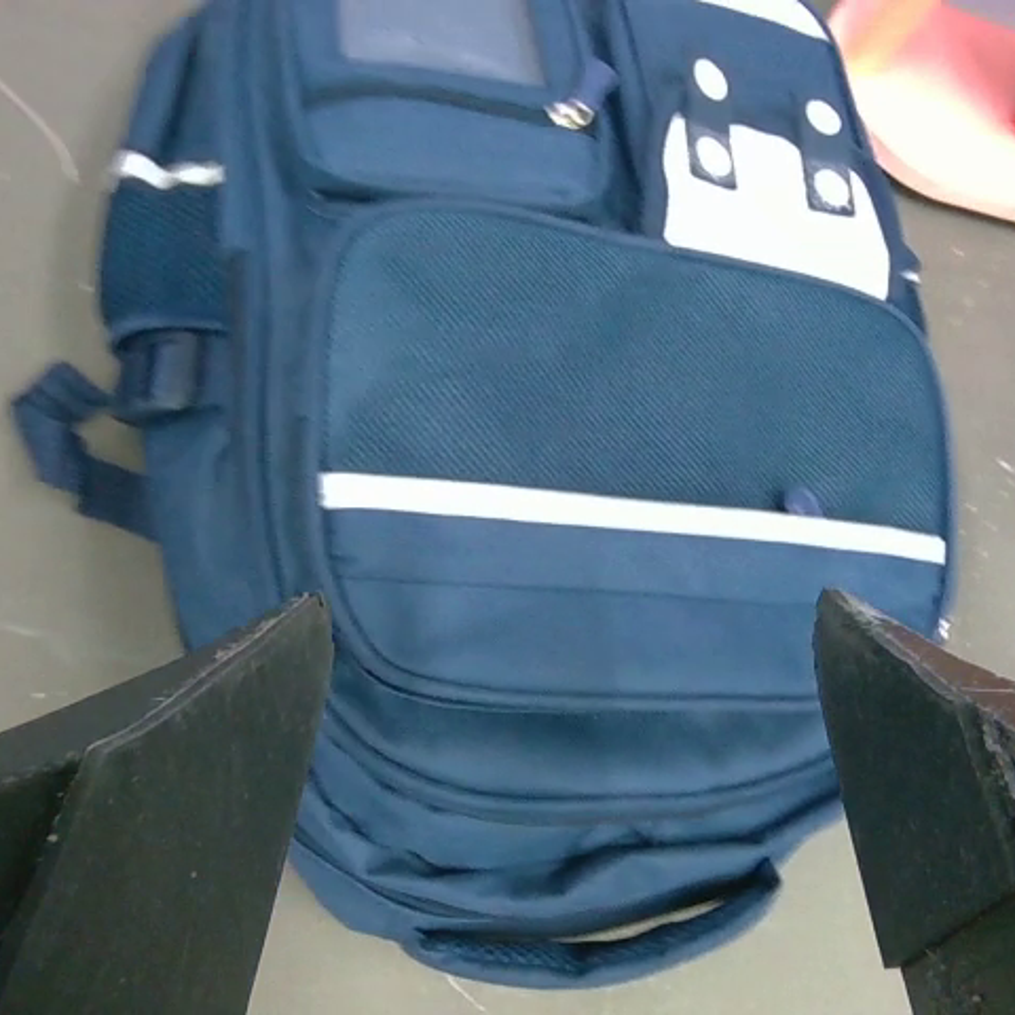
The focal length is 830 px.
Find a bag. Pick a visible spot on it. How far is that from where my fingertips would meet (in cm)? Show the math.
Where the fingertips would meet: at (568, 615), depth: about 14.9 cm
Bag: at (512, 311), depth: about 26.5 cm
Forward = object depth - fingertip depth = 26.5 - 14.9 = 11.6 cm
Right of the fingertips: about -1.7 cm
Down from the fingertips: about -8.2 cm
Straight-line distance = sqrt(forward^2 + right^2 + down^2) = sqrt(11.6^2 + (-1.7)^2 + (-8.2)^2) = 14.3 cm
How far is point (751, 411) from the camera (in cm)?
28.9
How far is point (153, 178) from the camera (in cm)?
31.2
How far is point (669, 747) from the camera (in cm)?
26.7
